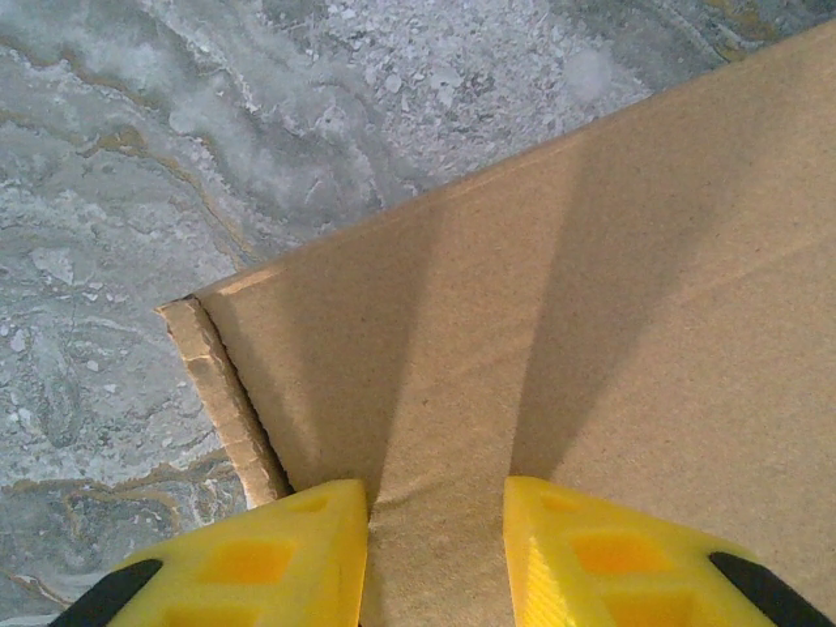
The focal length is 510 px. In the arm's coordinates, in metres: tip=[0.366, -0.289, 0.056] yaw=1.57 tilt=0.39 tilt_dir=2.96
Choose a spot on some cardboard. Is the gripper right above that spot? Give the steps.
Cardboard: pixel (598, 316)
Spot straight below the gripper: (431, 506)
Error right in the image ≈ 0.031 m
Error up in the image ≈ 0.034 m
Image right, in the arm's axes = (cos(yaw), sin(yaw)) = (cos(1.57), sin(1.57)) = (0.001, 1.000)
Image up, in the arm's axes = (-sin(yaw), cos(yaw)) = (-1.000, 0.001)
Move = error right × image right + error up × image up = 0.031 × (0.001, 1.000) + 0.034 × (-1.000, 0.001) = (-0.034, 0.031) m
New position = tip + move = (0.366, -0.289) + (-0.034, 0.031) = (0.332, -0.258) m
Distance to move = √((-0.034)² + 0.031²) = 0.046 m
Lined up (within 0.02 m)? 0.046 ≥ 0.02, so no
